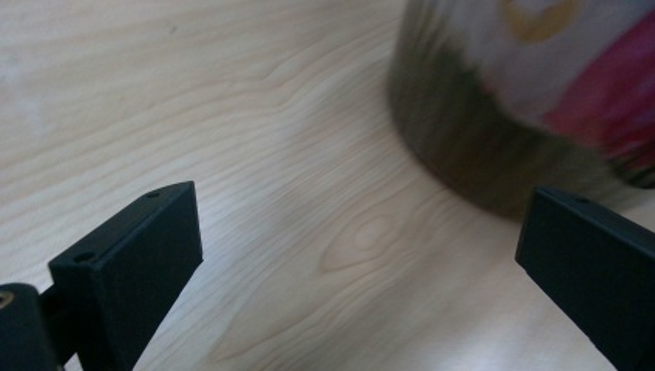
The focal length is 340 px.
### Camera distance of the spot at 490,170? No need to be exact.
Approximately 16 centimetres.

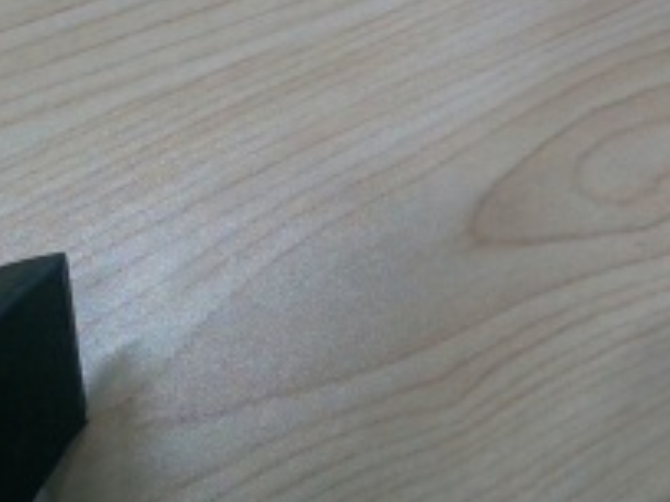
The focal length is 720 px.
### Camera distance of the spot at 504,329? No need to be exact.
Approximately 10 centimetres.

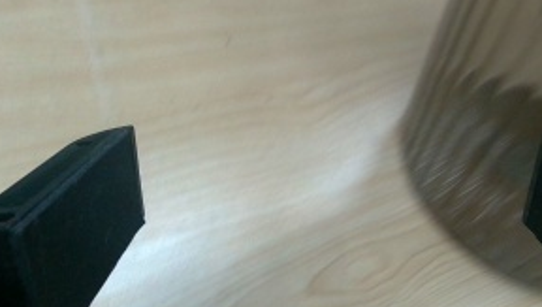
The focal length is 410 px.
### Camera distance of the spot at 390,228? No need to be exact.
Approximately 22 centimetres.

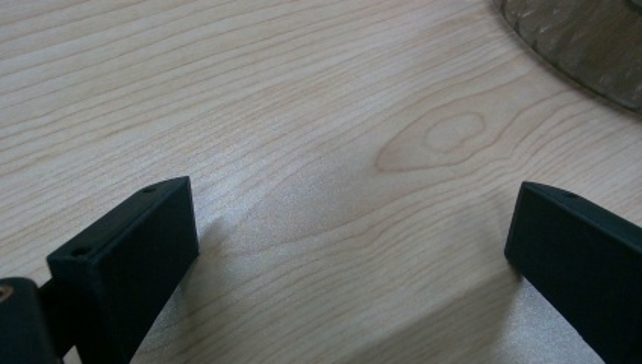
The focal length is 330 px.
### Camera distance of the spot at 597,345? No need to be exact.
Approximately 7 centimetres.

